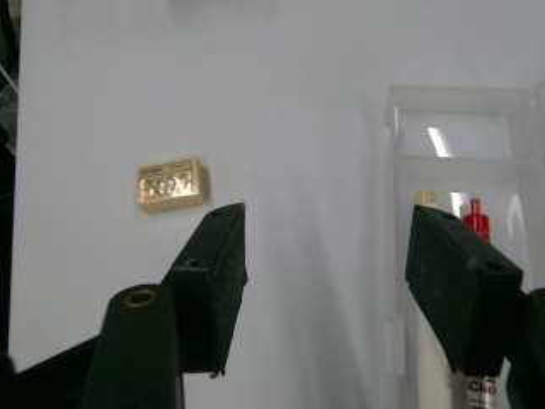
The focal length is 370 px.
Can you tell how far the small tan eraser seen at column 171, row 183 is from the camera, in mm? The depth is 191 mm.
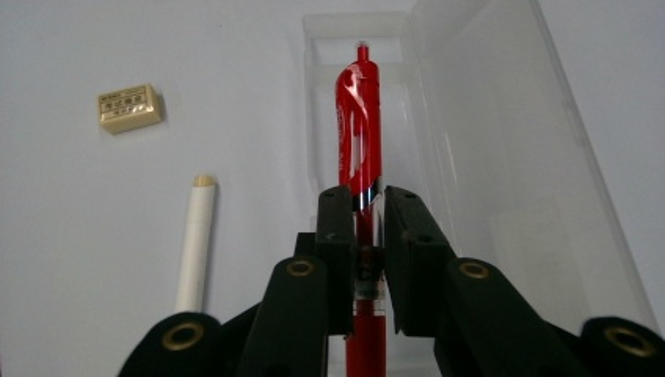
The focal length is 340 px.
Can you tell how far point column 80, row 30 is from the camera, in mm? The depth is 241 mm.
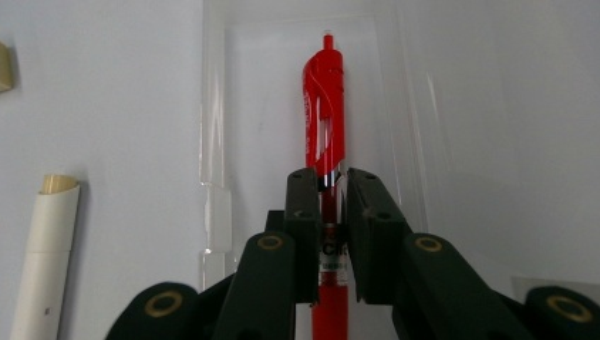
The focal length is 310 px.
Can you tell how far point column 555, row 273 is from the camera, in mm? The depth is 105 mm.
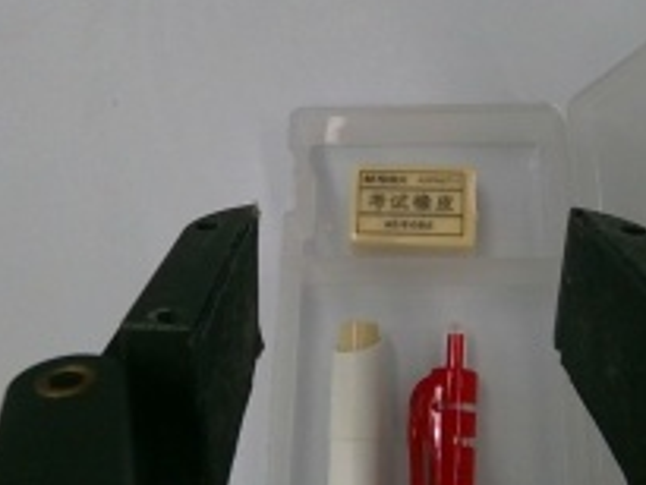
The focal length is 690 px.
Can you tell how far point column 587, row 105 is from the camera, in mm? The depth is 191 mm.
